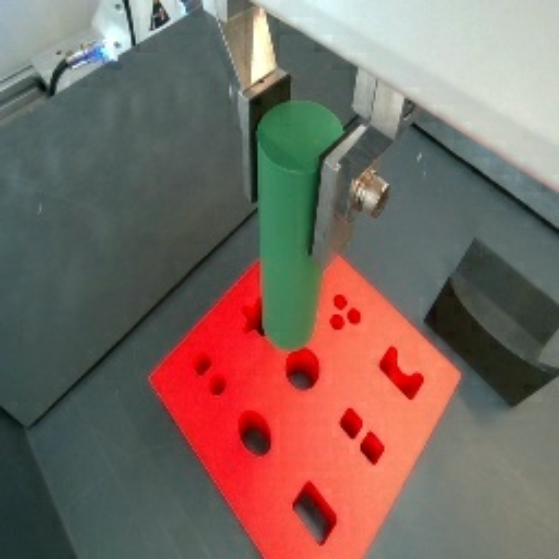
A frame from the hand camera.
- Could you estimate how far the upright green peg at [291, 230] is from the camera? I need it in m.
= 0.135
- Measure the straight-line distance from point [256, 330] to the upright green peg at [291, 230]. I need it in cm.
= 28.2
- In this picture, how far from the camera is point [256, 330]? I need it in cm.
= 40.9
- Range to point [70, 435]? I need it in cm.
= 37.3
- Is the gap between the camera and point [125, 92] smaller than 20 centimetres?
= no
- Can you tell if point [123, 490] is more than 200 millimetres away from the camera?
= yes
